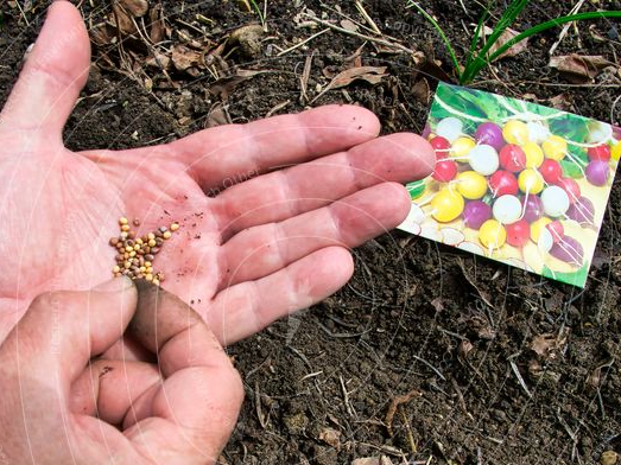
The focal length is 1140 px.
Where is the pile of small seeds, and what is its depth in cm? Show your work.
Pixel: (139, 250)
Endpoints: (125, 274), (160, 225)
Size in the image = √((160 - 125)² + (274 - 225)²) = 60 px
Actual size ≈ 2.3 cm
Distance = focal length × actual size / size in the image = 1140 × 2.3 / 60 = 43.7 cm
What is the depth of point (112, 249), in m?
0.439
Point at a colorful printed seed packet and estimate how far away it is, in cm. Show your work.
Pixel: (515, 183)
Endpoints: (425, 135), (603, 214)
Size in the image = √((603 - 425)² + (214 - 135)²) = 195 px
Actual size ≈ 8.2 cm
Distance = focal length × actual size / size in the image = 1140 × 8.2 / 195 = 47.9 cm
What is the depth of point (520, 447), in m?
0.450
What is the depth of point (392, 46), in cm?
48.8
